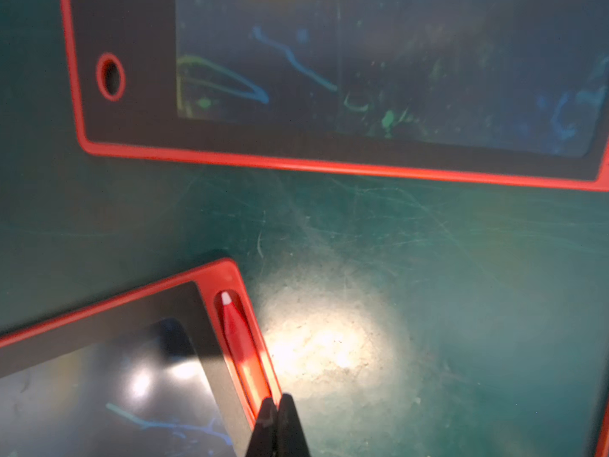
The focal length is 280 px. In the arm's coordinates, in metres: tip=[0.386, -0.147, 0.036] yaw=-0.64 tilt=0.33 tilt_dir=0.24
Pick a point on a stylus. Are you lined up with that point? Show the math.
Stylus: pixel (238, 338)
Spot straight below the gripper: (266, 361)
Gap right in the image ≈ -0.011 m
Gap up in the image ≈ 0.012 m
Image right, in the arm's axes = (cos(yaw), sin(yaw)) = (cos(-0.64), sin(-0.64)) = (0.802, -0.597)
Image up, in the arm's axes = (-sin(yaw), cos(yaw)) = (0.597, 0.802)
Move = gap right × image right + gap up × image up = -0.011 × (0.802, -0.597) + 0.012 × (0.597, 0.802) = (-0.002, 0.016) m
Goal = tip + move = (0.386, -0.147) + (-0.002, 0.016) = (0.384, -0.131) m
Distance to move = √((-0.002)² + 0.016²) = 0.016 m
Lined up (within 0.02 m)? 0.016 < 0.02, so yes
